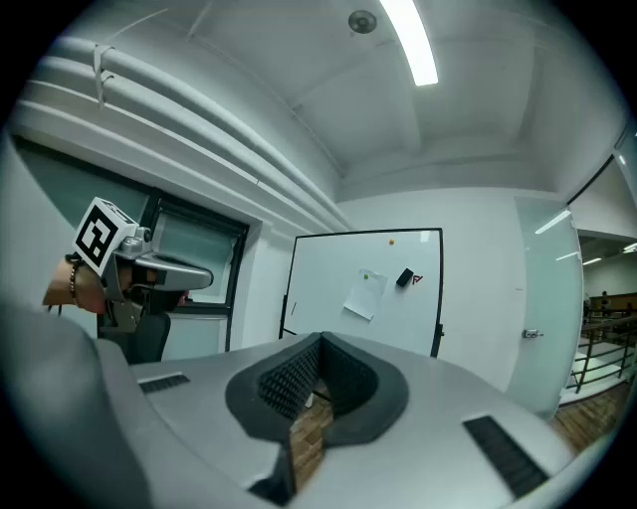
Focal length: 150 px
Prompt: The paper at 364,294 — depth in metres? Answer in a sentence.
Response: The distance from the camera to the paper at 364,294 is 0.97 metres.

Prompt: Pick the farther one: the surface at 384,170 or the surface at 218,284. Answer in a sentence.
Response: When the surface at 384,170 and the surface at 218,284 are compared by camera distance, the farther is the surface at 384,170.

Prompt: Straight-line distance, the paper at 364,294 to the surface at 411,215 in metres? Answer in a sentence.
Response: The 3D distance between the paper at 364,294 and the surface at 411,215 comes to 1.22 metres.

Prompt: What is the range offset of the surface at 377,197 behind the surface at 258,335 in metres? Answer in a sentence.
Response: Behind the surface at 258,335, at a greater camera distance, sits the surface at 377,197, by 0.61 metres.

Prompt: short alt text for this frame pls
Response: Fisheye view of gripper facing a whiteboard

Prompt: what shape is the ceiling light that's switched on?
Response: long, straight strip

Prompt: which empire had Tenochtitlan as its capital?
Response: the Aztec Empire

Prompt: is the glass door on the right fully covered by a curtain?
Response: No, there's no curtain on the glass door.

